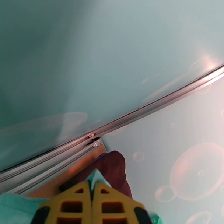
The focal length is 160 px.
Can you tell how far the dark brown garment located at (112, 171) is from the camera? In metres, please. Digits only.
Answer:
0.473
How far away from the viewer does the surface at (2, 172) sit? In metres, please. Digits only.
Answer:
0.270
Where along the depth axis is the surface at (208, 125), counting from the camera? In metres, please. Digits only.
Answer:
0.507
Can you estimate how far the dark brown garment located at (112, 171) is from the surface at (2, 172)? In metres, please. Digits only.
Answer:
0.329
